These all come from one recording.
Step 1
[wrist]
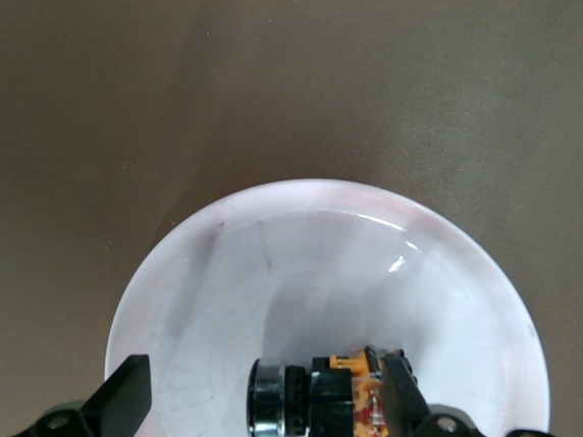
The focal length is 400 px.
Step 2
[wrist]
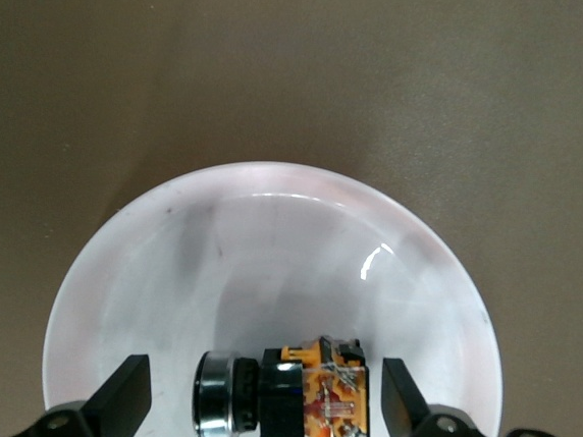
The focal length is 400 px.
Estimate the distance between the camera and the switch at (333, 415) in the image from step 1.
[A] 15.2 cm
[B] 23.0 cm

A

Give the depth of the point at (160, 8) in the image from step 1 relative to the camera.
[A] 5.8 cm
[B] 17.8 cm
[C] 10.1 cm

B

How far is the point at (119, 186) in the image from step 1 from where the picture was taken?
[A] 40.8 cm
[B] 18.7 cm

B

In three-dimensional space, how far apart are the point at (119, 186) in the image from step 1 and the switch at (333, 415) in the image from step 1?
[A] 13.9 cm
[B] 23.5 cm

A

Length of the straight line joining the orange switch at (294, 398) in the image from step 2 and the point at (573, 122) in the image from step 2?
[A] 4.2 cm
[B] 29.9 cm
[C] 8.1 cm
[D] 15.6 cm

D

